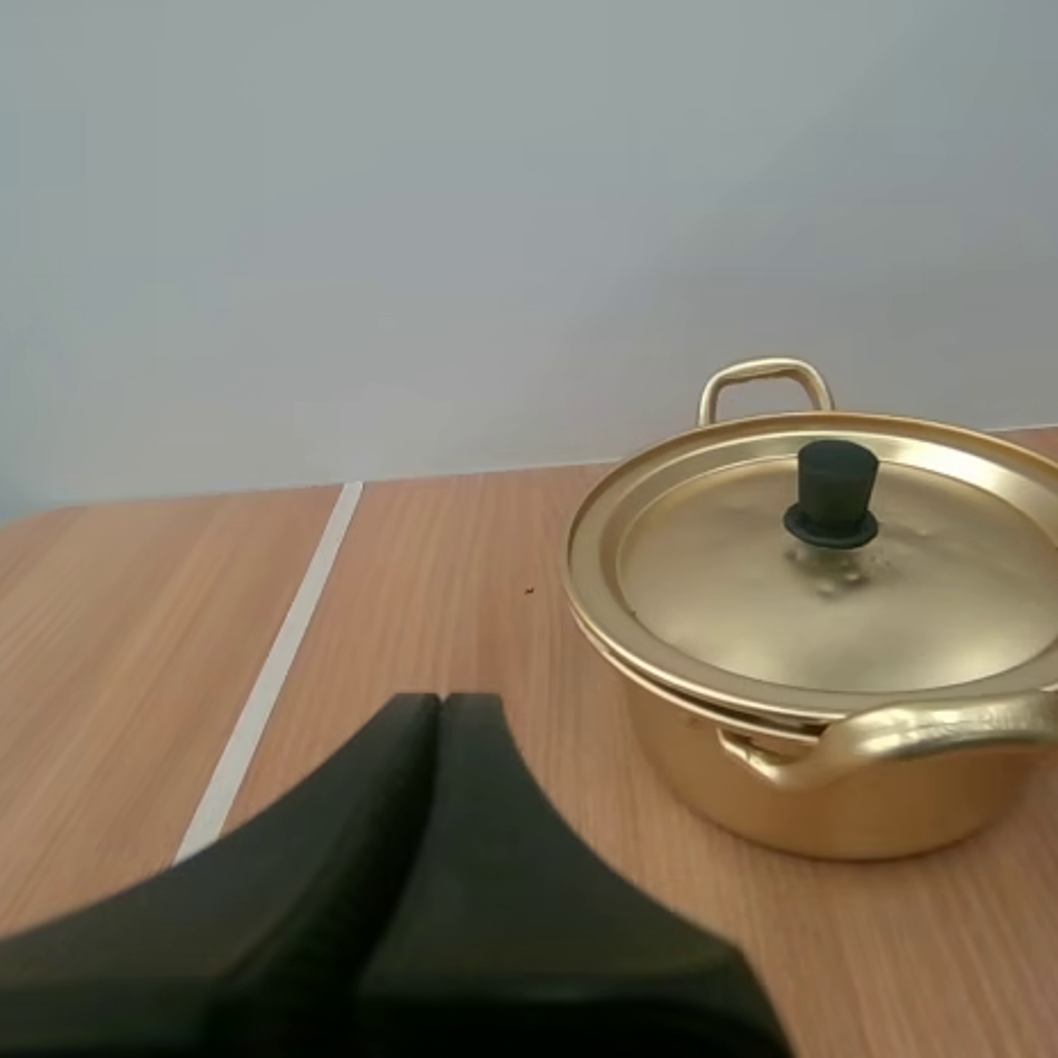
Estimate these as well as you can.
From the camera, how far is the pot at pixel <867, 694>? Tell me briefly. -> I'd estimate 21.5 cm.
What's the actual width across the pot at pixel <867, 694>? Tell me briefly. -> About 16.4 cm, judging by the image.
